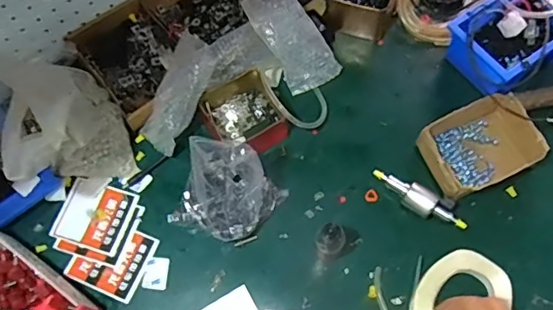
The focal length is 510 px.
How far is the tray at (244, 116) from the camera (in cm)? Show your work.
Opposite edges: (225, 83), (263, 152)
Real size ≈ 11.2 cm
Size in pixels = √((263 − 225)² + (152 − 83)²) = 79 px
Distance = focal length × real size / size in pixels = 510 × 11.2 / 79 = 72.3 cm
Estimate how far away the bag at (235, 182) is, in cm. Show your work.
Opposite edges: (190, 167), (288, 194)
Real size ≈ 13.1 cm
Size in pixels = √((288 − 190)² + (194 − 167)²) = 102 px
Distance = focal length × real size / size in pixels = 510 × 13.1 / 102 = 65.5 cm
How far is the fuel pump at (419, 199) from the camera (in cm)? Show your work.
Opposite edges: (373, 176), (467, 225)
Real size ≈ 13.9 cm
Size in pixels = √((467 − 373)² + (225 − 176)²) = 106 px
Distance = focal length × real size / size in pixels = 510 × 13.9 / 106 = 66.9 cm
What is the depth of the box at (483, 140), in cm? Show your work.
Opposite edges: (429, 170), (532, 120)
Real size ≈ 15.2 cm
Size in pixels = √((532 − 429)² + (170 − 120)²) = 114 px
Distance = focal length × real size / size in pixels = 510 × 15.2 / 114 = 68.0 cm
